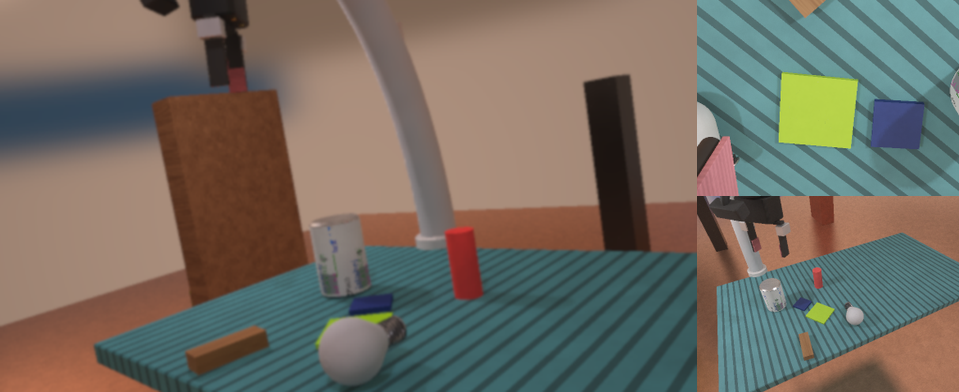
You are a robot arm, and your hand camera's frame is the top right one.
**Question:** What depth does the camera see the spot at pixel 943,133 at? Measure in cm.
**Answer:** 43.7 centimetres

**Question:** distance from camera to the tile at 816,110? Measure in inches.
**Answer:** 17.1 inches

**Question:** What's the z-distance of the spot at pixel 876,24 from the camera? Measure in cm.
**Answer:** 40.2 centimetres

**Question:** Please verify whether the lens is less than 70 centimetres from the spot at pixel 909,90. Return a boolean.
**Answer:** true

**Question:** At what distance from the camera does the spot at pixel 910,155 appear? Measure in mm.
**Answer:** 450 millimetres

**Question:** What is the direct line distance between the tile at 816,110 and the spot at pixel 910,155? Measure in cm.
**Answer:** 11.7 centimetres

